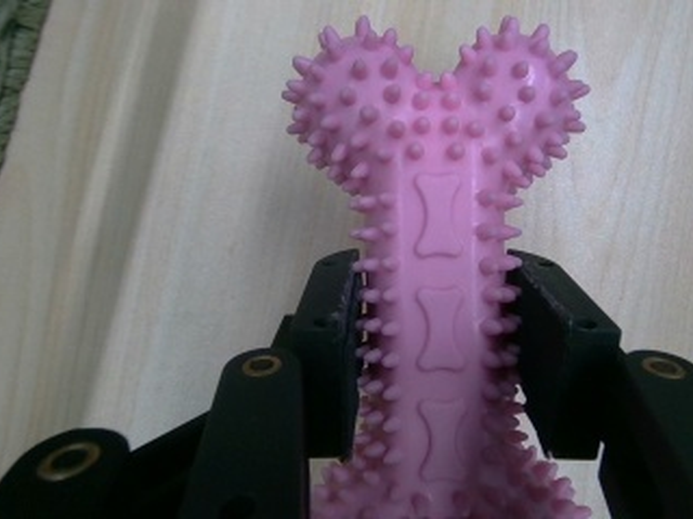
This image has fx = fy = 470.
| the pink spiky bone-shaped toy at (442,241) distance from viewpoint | 3 in |
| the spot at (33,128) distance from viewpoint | 6 in |
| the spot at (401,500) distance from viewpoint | 3 in |
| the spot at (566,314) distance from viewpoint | 3 in |
